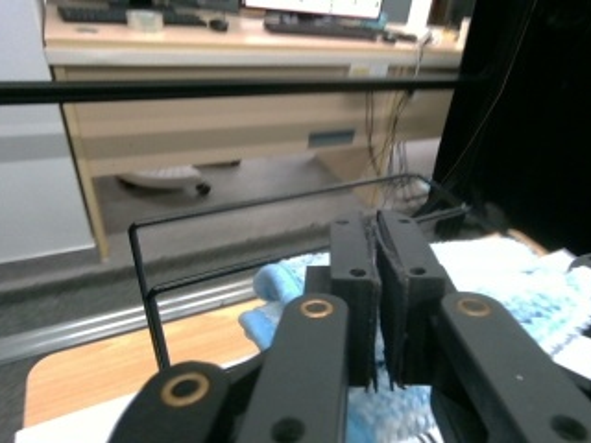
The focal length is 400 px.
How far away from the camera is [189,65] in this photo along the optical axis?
122.2cm

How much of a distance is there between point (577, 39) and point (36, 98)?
1.553m

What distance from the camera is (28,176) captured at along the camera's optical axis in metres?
1.227

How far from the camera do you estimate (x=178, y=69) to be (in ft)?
3.993

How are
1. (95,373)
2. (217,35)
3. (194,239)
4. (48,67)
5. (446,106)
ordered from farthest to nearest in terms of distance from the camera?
(446,106) > (194,239) > (217,35) > (48,67) > (95,373)

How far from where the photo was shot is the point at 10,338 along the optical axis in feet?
3.894

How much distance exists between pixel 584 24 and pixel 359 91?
77.6cm

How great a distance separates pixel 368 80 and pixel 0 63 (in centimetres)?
96.6

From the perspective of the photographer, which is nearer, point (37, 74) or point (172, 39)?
point (37, 74)

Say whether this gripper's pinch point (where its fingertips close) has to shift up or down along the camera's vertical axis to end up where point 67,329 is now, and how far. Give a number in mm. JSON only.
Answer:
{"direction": "down", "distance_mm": 312}

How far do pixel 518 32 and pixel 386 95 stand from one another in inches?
20.37

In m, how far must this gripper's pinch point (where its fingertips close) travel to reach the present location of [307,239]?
1.572

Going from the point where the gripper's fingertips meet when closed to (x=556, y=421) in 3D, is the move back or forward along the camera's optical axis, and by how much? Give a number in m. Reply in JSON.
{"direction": "back", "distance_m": 0.073}

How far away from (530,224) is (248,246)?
3.730ft

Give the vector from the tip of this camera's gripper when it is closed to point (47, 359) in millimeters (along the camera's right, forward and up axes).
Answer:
(-295, 356, -146)

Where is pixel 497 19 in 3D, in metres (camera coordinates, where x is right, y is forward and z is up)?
(0.664, 1.260, 0.666)

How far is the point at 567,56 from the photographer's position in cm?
128.6

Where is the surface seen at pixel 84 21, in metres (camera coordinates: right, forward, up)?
(-0.623, 1.232, 0.594)

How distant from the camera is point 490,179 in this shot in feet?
5.127

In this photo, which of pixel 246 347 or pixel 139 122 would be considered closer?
pixel 246 347

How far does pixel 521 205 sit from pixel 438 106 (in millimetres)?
564

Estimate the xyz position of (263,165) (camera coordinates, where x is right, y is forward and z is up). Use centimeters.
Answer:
(-17.1, 219.8, 30.6)

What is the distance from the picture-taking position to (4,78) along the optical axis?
1.063 m

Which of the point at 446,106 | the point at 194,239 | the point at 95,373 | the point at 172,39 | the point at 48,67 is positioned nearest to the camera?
the point at 95,373

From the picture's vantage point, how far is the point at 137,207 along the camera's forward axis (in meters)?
1.777

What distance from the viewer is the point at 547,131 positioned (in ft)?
4.610

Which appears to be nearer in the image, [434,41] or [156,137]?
[156,137]
